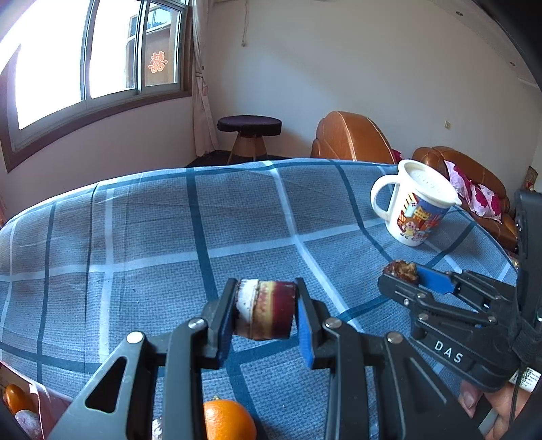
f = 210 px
Tell me how far into the scene point <355, 67> sits, measured from the camera.
a. 270cm
b. 491cm
c. 82cm
d. 148cm
d. 148cm

Which lies at the greater depth: point <329, 83> or point <228, 241>?
a. point <329, 83>
b. point <228, 241>
a. point <329, 83>

In three-dimensional space, how far apart are point <329, 83> and point <355, 67>?
a. 15cm
b. 36cm
c. 23cm
b. 36cm

Checking: how far is point <437, 285> from point <235, 368>?
a. 114cm
b. 19cm
c. 62cm
d. 34cm
b. 19cm

Where along the depth axis is point <235, 368>, counting from the camera?
a. 13cm
b. 8cm
c. 6cm
a. 13cm

